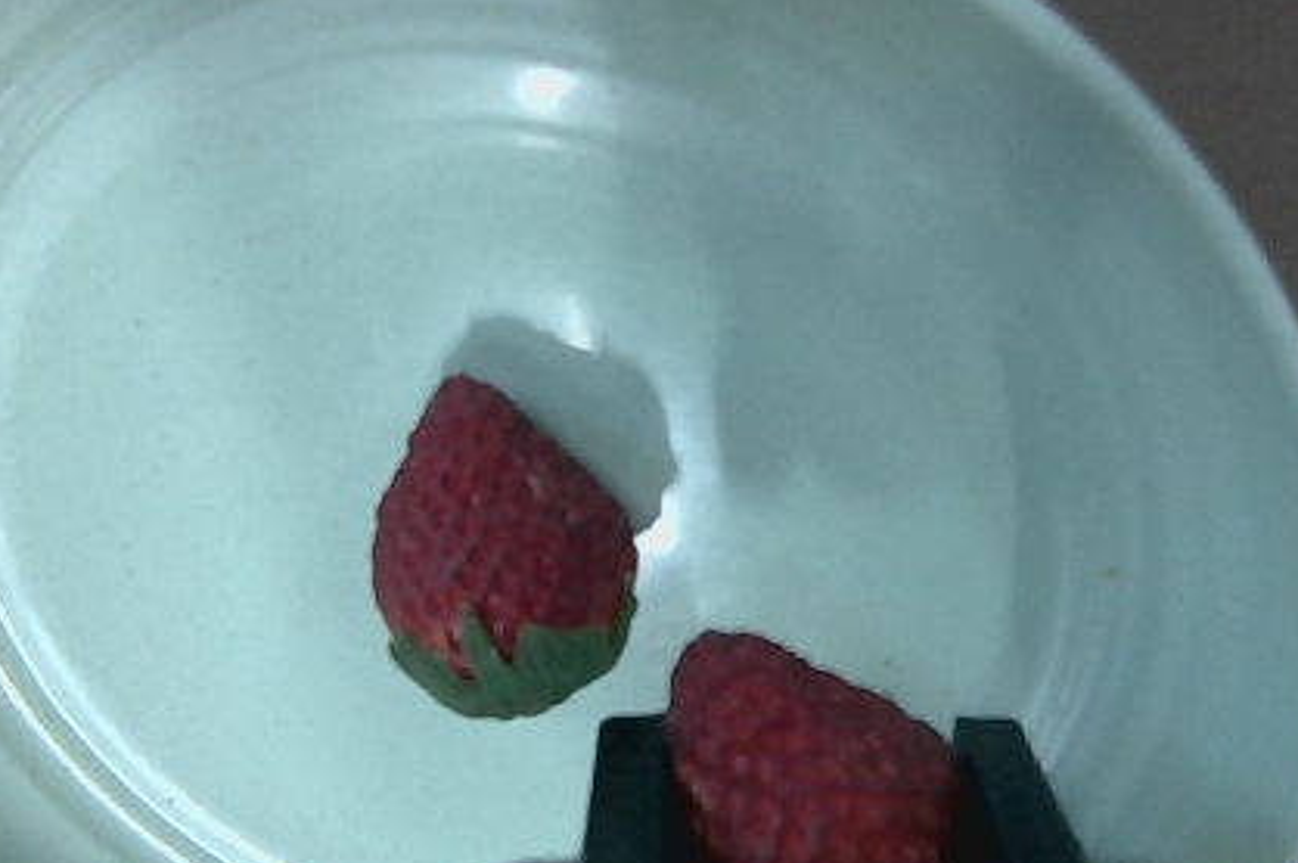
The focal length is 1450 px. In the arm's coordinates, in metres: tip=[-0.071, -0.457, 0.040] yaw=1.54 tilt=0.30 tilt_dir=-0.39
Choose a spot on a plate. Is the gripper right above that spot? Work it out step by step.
Plate: pixel (256, 97)
Going straight down, the gripper lands at: (815, 808)
Error right in the picture ≈ -0.065 m
Error up in the picture ≈ 0.069 m
Picture right, in the arm's axes = (cos(yaw), sin(yaw)) = (cos(1.54), sin(1.54)) = (0.031, 1.000)
Picture up, in the arm's axes = (-sin(yaw), cos(yaw)) = (-1.000, 0.031)
Move = error right × picture right + error up × picture up = -0.065 × (0.031, 1.000) + 0.069 × (-1.000, 0.031) = (-0.071, -0.063) m
Goal = tip + move = (-0.071, -0.457) + (-0.071, -0.063) = (-0.142, -0.520) m
Length of the move = √((-0.071)² + (-0.063)²) = 0.095 m
Lined up (within 0.02 m)? 0.095 ≥ 0.02, so no
